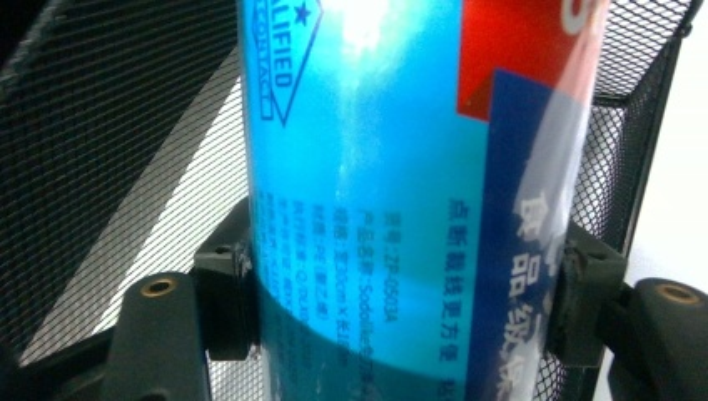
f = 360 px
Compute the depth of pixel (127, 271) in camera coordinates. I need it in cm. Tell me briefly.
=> Roughly 27.3 centimetres.
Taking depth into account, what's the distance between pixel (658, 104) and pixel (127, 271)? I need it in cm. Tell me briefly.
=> 33.1 centimetres or so.
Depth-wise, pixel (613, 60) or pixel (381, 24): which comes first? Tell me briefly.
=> Going with pixel (381, 24).
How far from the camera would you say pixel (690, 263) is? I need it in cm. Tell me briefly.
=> That's 16.0 centimetres.
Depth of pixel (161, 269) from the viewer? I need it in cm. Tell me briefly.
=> Its depth is about 26.6 centimetres.
